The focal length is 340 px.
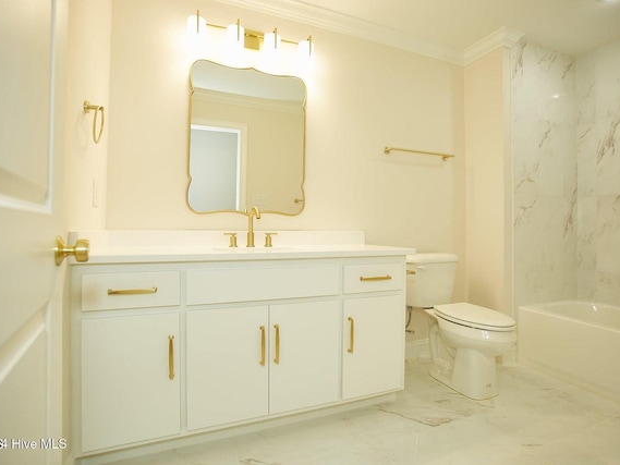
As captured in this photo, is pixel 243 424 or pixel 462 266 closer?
pixel 243 424

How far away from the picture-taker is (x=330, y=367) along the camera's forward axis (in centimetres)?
165

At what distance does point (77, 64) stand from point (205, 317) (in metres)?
1.08

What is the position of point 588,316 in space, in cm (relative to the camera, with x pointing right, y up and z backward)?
(219, -66, -261)

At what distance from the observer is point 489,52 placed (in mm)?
2553

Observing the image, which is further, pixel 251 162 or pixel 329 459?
pixel 251 162

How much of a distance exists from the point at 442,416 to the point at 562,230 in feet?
6.35

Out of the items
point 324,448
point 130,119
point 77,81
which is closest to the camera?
point 77,81

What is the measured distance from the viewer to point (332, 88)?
7.51 feet

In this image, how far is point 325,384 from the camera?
5.37ft

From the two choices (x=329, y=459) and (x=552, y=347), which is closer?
(x=329, y=459)

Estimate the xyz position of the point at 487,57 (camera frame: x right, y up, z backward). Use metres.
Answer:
(1.37, 1.36, -2.58)

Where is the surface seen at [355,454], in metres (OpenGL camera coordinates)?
(0.20, -0.97, -1.47)

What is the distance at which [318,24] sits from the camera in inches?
88.1

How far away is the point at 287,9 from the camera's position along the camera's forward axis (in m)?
2.13

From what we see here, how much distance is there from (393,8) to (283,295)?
200 cm

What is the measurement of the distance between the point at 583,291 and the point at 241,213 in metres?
2.87

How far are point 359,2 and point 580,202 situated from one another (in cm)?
240

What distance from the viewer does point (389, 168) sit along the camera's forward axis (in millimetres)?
2490

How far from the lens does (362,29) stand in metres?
2.36

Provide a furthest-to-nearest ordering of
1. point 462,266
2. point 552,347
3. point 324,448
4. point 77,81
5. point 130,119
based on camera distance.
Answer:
point 462,266 → point 552,347 → point 130,119 → point 324,448 → point 77,81

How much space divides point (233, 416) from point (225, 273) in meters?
0.62

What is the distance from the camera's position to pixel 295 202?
2170 millimetres
